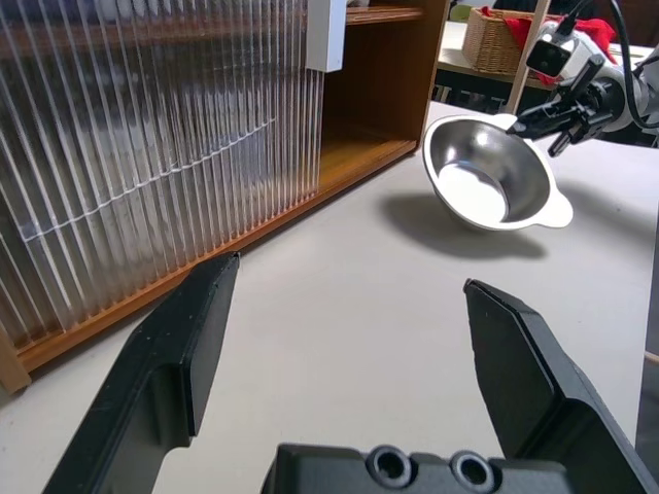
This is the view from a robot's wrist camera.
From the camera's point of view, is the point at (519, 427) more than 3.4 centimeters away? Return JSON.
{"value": true}

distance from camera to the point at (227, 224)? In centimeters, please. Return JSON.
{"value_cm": 29.7}

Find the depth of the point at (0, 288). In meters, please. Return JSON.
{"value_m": 0.191}

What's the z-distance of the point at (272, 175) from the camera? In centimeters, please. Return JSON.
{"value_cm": 31.4}

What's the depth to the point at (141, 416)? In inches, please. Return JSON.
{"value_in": 2.5}

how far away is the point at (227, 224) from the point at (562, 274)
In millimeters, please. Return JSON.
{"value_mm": 269}

